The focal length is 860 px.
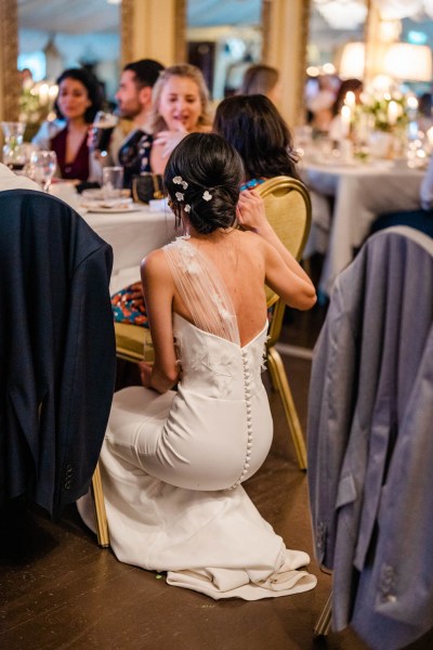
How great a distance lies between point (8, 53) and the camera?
4770 millimetres

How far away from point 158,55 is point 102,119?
2.18m

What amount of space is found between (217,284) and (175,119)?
1694 millimetres

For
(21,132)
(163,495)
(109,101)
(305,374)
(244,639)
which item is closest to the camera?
(244,639)

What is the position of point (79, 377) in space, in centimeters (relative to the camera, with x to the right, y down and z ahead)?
(-33, 12, 204)

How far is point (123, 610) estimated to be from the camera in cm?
204

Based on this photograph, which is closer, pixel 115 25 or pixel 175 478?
pixel 175 478

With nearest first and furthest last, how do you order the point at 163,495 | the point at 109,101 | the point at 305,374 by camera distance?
1. the point at 163,495
2. the point at 305,374
3. the point at 109,101

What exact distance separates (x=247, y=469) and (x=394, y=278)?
924 mm

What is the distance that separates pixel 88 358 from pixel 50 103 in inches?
129

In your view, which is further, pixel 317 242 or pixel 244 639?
pixel 317 242

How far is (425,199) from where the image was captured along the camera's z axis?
4930 mm

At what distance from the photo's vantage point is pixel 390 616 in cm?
146

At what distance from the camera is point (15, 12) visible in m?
4.75

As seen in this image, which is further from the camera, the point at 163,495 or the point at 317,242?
the point at 317,242

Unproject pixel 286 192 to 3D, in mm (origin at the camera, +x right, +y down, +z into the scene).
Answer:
(213, -405, 2617)

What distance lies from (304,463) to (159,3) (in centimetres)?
378

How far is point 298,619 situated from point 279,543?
24cm

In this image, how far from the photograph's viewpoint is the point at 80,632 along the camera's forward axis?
1.95 metres

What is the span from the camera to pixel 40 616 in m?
2.00

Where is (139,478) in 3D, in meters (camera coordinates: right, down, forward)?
(-0.21, 0.42, 2.36)

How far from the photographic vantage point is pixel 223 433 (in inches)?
85.7

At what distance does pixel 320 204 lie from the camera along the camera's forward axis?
207 inches
